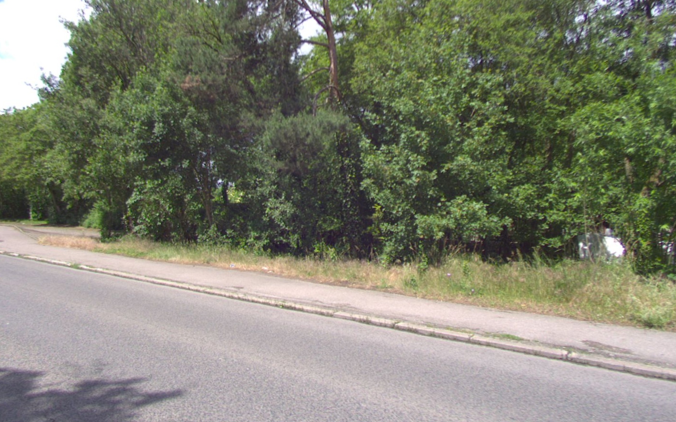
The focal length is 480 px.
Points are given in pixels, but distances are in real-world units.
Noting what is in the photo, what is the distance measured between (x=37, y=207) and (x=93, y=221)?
1530cm

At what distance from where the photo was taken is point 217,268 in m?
11.5

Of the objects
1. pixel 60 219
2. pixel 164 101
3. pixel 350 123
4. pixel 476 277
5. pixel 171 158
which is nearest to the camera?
pixel 476 277

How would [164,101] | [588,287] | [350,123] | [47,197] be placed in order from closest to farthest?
[588,287] → [350,123] → [164,101] → [47,197]

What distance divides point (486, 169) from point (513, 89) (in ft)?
7.94

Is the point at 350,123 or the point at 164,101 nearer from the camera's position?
the point at 350,123

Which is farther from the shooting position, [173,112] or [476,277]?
[173,112]

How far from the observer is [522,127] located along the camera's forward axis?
47.1ft

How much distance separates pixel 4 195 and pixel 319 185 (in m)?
48.4

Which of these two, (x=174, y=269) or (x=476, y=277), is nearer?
(x=476, y=277)

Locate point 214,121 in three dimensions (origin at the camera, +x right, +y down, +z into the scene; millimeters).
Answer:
(-3922, -2777, 14820)

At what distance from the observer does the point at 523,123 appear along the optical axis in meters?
14.7

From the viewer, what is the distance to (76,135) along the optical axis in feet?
64.8

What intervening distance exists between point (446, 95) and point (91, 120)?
1442cm

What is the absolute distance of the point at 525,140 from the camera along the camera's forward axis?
1262cm

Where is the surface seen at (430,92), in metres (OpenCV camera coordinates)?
(1.77, -2.22, 9.34)

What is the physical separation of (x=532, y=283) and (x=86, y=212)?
3823 centimetres

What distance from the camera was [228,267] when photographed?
38.1 feet

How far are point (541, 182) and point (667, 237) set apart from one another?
155 inches

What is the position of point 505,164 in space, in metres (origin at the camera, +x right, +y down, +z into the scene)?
(3.50, -0.96, 10.39)

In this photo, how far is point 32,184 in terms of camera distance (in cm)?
4100

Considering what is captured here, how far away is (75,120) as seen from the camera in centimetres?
1967

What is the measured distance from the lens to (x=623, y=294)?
23.8 feet
